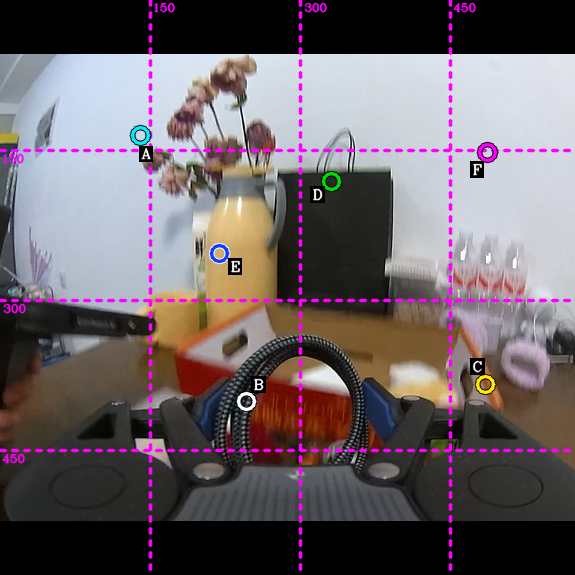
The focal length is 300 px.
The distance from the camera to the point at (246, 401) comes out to 10.8 cm.
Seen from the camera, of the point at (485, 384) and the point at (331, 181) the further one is the point at (331, 181).
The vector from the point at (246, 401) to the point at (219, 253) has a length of 44.6 cm.
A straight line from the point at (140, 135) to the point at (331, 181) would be 81.2 cm long.
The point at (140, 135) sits 92.3 cm from the camera.
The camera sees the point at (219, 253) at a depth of 52.8 cm.
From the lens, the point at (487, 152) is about 51.9 cm away.
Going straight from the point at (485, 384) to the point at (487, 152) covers 56.1 cm.
